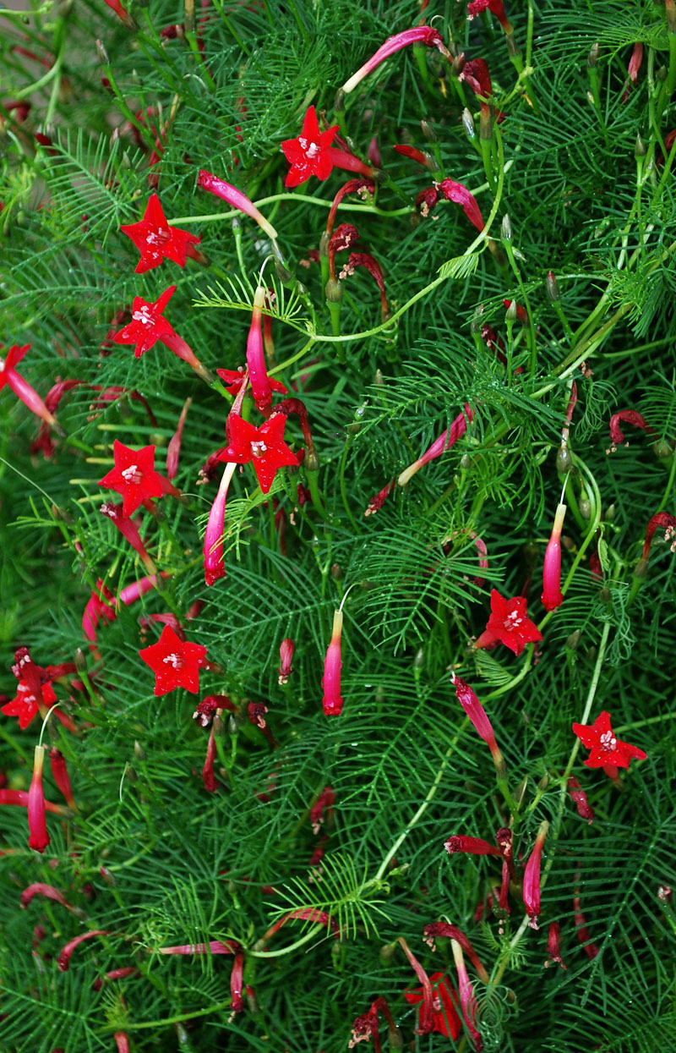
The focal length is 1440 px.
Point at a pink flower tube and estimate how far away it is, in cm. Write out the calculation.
Location: (216, 531)
Edge pixels: (208, 584), (229, 461)
Apparent size = √((229 − 208)² + (584 − 461)²) = 125 px
Actual size ≈ 3.0 cm
Depth = focal length × actual size ÷ apparent size = 1440 × 3.0 ÷ 125 = 34.6 cm
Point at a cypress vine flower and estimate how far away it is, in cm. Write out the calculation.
Location: (553, 564)
Edge pixels: (549, 610), (558, 504)
Apparent size = √((558 − 549)² + (610 − 504)²) = 106 px
Actual size ≈ 2.7 cm
Depth = focal length × actual size ÷ apparent size = 1440 × 2.7 ÷ 106 = 36.7 cm
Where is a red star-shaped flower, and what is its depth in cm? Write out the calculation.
Location: (309, 150)
Edge pixels: (297, 185), (313, 106)
Apparent size = √((313 − 297)² + (185 − 106)²) = 81 px
Actual size ≈ 2.0 cm
Depth = focal length × actual size ÷ apparent size = 1440 × 2.0 ÷ 81 = 35.6 cm
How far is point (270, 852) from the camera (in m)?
0.40
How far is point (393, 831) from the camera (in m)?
0.39
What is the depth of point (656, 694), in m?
0.39
